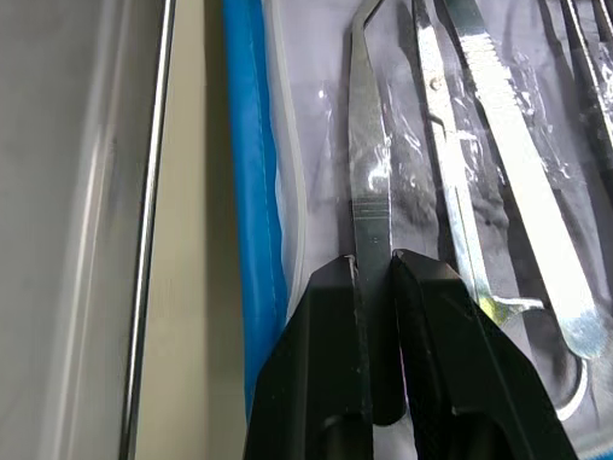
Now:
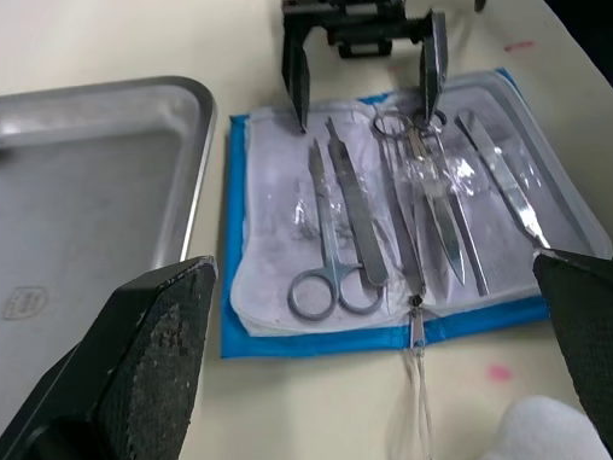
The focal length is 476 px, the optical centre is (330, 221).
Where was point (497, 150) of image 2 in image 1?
out of view
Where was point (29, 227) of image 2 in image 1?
out of view
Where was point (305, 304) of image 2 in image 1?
hidden
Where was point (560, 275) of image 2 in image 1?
on the gripper
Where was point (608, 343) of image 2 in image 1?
on the gripper
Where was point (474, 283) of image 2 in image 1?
out of view
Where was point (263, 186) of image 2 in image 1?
[308, 85]
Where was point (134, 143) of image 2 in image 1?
out of view
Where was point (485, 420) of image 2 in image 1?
out of view
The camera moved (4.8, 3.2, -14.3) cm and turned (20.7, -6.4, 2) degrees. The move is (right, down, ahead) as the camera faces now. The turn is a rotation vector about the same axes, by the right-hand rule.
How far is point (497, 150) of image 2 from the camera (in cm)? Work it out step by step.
Match in image 1: out of view, so can't triangulate
Depth by eye ≈ 27.0 cm
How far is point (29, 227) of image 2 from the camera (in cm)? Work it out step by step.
Match in image 1: out of view, so can't triangulate
Depth by eye ≈ 30.3 cm
